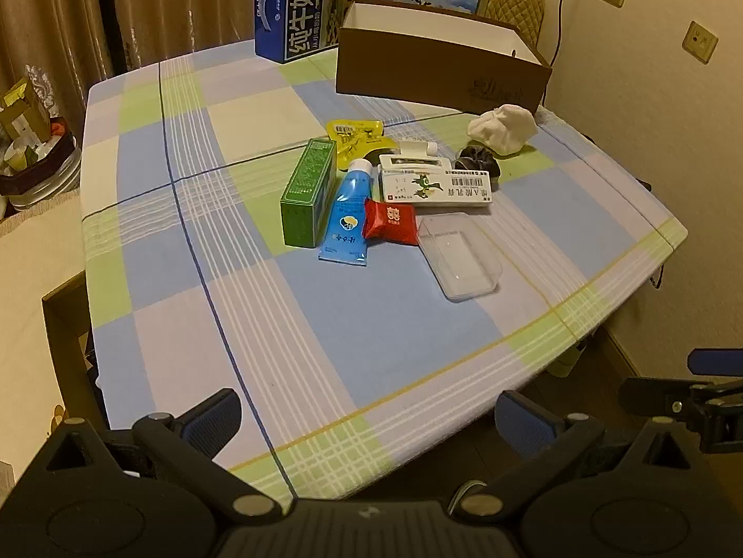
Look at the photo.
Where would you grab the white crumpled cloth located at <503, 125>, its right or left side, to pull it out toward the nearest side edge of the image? right
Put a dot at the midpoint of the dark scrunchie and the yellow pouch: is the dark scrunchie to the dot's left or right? right
